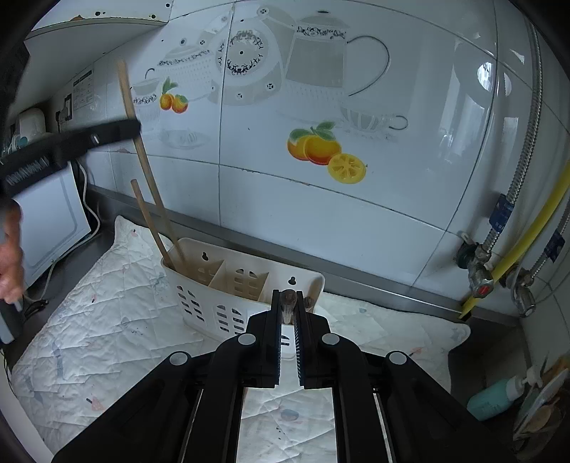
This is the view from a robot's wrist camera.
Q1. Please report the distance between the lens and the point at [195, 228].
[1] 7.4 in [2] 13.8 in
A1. [2]

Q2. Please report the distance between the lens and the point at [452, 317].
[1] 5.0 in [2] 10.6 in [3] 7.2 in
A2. [2]

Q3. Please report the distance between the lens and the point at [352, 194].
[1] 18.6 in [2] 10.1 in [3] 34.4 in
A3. [2]

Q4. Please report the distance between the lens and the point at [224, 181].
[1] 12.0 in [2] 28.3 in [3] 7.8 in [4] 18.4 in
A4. [1]

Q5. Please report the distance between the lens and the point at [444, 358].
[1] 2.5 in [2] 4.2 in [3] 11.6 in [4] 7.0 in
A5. [3]

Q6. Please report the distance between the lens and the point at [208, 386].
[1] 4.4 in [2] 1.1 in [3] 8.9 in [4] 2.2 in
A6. [4]

